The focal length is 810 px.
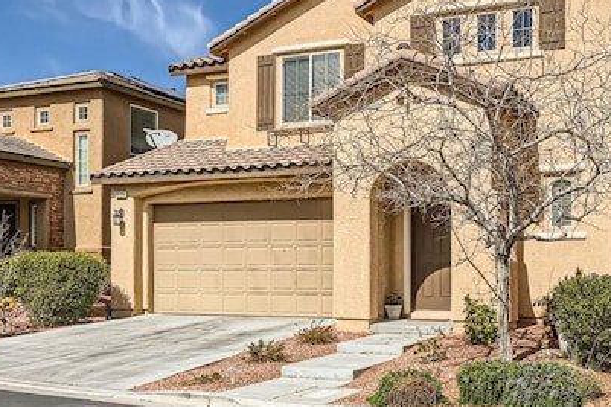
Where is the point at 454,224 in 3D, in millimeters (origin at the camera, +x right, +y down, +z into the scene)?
(2635, 375, 14102)

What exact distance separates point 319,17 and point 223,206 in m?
5.00

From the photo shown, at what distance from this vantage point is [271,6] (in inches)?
762

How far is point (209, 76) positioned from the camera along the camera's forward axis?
864 inches

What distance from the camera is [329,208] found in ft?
58.2

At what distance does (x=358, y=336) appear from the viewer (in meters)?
14.7

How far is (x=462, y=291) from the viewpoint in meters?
14.0

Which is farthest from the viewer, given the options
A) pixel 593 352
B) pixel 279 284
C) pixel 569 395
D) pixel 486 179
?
pixel 279 284

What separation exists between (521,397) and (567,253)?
6.83 m

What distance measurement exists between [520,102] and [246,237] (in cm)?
895

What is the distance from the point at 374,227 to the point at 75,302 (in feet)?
25.9

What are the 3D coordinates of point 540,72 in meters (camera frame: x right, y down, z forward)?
(4.40, -2.46, 14.93)

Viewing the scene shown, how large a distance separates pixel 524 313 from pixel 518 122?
17.7 feet

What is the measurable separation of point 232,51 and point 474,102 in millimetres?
9682

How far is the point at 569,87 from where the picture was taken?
13.9 meters

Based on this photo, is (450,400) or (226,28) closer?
(450,400)

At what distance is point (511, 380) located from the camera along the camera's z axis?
922 cm

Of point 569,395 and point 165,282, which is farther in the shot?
point 165,282

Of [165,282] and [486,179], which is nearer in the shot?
[486,179]

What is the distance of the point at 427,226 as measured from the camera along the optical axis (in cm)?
1623

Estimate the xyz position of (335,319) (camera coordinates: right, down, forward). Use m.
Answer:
(0.58, 2.20, 15.30)

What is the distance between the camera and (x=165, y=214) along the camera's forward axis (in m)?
20.0

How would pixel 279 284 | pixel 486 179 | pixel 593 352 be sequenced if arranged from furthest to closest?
pixel 279 284 > pixel 486 179 > pixel 593 352
